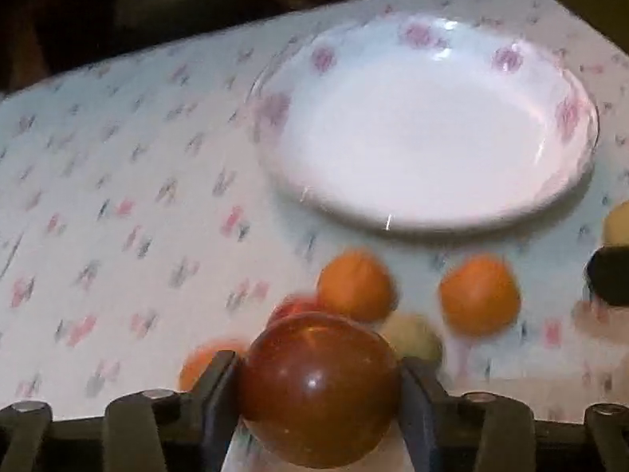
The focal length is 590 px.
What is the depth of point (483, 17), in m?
0.410
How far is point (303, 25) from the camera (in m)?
0.412
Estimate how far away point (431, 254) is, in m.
0.264
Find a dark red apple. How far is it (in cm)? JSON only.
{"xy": [319, 390], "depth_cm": 13.9}
